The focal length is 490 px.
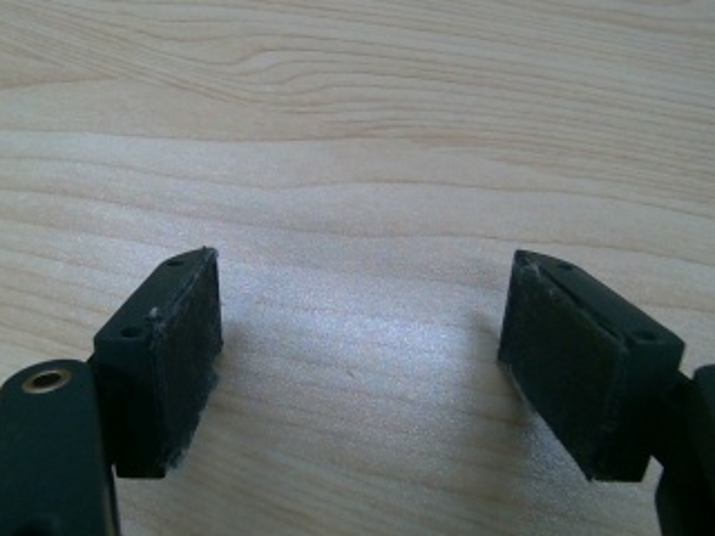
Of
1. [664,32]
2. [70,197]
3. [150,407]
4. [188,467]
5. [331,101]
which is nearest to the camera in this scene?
[150,407]

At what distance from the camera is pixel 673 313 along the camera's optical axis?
0.392ft

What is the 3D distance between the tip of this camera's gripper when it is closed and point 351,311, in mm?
4

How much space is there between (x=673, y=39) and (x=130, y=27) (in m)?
0.176

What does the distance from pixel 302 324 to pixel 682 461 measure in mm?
72

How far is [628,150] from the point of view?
0.142m

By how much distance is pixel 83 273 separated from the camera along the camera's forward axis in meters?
0.112

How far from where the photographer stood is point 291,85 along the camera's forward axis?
0.471 feet

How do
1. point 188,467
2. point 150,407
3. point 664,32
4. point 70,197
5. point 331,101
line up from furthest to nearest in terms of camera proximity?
point 664,32 > point 331,101 > point 70,197 > point 188,467 > point 150,407

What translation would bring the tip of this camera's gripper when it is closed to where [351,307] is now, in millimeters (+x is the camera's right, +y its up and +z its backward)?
(-2, -3, -1)

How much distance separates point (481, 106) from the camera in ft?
0.476

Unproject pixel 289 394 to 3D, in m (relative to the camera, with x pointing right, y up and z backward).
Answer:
(-0.015, -0.027, -0.104)

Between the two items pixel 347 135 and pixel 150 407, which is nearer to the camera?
pixel 150 407

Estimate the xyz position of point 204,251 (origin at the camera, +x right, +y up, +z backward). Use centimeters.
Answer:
(-2.8, 0.3, -8.8)

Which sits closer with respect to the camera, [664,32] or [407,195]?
[407,195]

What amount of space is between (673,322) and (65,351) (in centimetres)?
14.0

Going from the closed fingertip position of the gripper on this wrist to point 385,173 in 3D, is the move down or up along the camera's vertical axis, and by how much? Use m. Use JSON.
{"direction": "up", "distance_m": 0.032}

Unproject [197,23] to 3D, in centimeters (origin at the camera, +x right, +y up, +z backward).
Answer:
(-5.2, 8.0, -15.4)

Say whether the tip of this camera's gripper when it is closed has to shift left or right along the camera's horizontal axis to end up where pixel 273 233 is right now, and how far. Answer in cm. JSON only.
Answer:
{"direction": "left", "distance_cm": 2.2}

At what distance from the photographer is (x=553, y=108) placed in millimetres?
147

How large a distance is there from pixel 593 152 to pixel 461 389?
8.0 centimetres

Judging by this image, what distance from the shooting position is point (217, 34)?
0.152m

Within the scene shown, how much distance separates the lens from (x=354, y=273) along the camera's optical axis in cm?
11.8

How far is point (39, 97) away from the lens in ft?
0.445

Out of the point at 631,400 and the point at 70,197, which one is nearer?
the point at 631,400

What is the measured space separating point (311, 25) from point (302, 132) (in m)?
0.046

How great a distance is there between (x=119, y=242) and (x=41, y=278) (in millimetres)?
20
